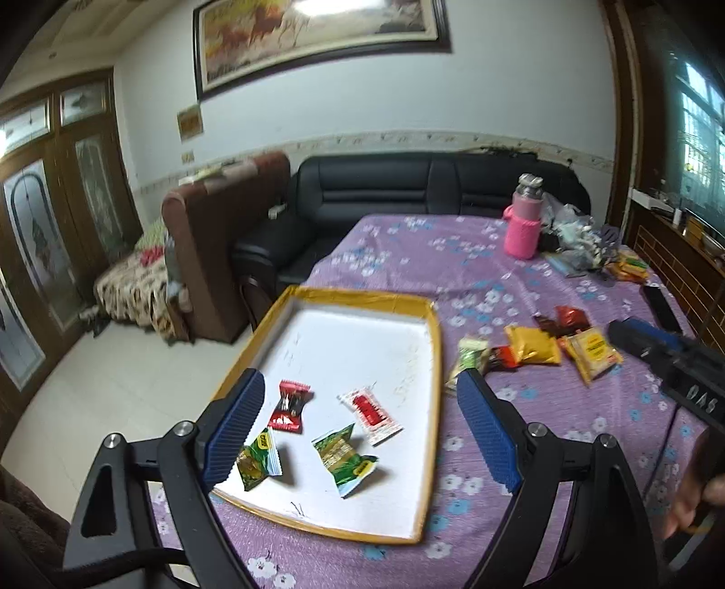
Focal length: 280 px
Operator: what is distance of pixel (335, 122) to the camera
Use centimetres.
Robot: 153.1 centimetres
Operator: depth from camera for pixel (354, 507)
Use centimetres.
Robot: 20.1 centimetres
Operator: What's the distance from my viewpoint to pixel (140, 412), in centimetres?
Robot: 107.1 centimetres
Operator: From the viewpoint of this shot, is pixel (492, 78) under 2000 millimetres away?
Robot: yes
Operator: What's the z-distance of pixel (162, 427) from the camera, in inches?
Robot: 40.1 inches
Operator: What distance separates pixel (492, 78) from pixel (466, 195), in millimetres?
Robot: 810 millimetres
